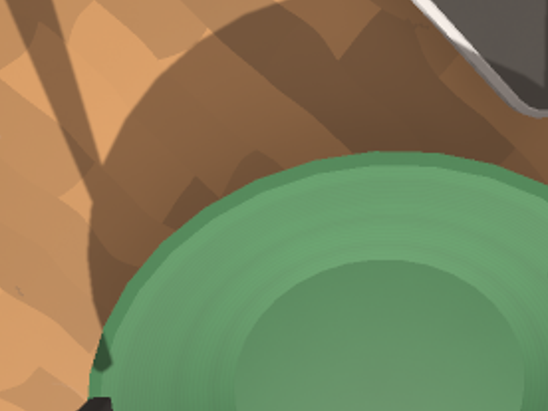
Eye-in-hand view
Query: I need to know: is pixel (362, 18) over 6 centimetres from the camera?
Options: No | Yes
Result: Yes
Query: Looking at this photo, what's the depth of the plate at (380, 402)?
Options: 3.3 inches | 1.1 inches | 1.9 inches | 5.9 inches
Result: 5.9 inches
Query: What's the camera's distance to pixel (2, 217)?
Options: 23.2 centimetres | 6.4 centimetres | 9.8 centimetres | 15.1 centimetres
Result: 15.1 centimetres
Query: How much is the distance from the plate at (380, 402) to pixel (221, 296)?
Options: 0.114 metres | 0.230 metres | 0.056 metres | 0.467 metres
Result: 0.056 metres
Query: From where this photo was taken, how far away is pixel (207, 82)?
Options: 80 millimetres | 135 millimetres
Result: 135 millimetres
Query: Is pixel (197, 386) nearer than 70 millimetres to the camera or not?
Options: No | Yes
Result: No
